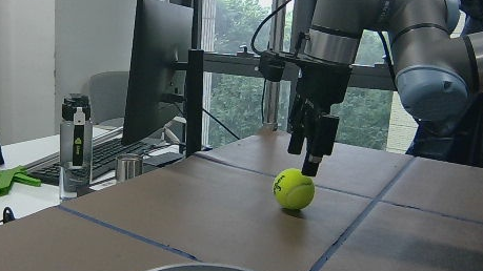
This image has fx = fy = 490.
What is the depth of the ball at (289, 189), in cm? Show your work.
Real size ~ 6.5 cm
Opposite edges: (273, 189), (314, 189)
Size in the image = 314 - 273 = 41 px
Depth = focal length * real size / size in the image = 490 * 6.5 / 41 = 77.7 cm
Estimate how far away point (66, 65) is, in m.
2.445
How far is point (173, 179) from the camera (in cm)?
94.1
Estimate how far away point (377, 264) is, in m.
0.633
